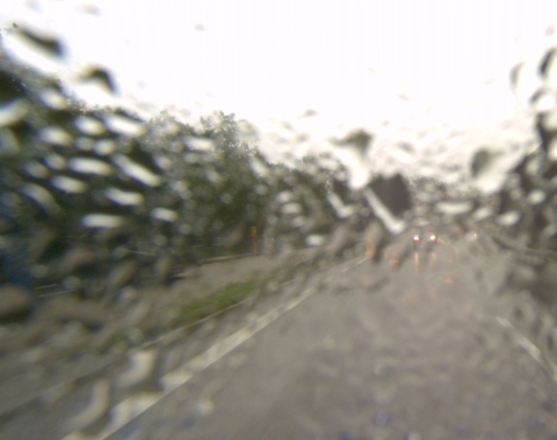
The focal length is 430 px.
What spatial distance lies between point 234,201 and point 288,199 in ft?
68.7

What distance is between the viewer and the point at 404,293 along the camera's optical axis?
1006 centimetres

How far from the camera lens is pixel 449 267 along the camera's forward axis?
53.4 ft

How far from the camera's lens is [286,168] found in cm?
7704

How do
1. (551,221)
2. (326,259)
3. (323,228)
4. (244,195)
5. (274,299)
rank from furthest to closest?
(323,228) → (244,195) → (551,221) → (326,259) → (274,299)

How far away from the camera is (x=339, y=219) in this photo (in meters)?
66.8

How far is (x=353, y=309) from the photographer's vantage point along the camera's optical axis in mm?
8688

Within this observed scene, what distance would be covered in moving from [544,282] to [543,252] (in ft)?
39.1

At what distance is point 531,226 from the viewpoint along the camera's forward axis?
26356mm

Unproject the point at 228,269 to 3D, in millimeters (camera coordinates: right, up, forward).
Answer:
(-1916, -2227, 20783)

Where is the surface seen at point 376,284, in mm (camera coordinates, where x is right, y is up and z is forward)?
(2856, -1859, 12159)

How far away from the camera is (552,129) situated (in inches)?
1202

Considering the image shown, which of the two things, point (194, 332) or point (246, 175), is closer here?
point (194, 332)

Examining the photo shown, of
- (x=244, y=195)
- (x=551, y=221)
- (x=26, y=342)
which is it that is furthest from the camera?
(x=244, y=195)

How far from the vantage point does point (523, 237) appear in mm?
28363

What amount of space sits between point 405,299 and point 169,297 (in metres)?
6.52

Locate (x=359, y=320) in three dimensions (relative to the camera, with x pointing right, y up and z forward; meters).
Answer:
(1.48, -1.82, 7.69)

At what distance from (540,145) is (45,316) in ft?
113

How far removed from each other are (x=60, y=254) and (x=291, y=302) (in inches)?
279

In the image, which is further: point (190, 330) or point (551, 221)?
point (551, 221)

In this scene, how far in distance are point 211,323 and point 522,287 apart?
7.51 meters

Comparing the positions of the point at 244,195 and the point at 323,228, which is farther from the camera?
the point at 323,228

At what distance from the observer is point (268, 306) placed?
9778 mm
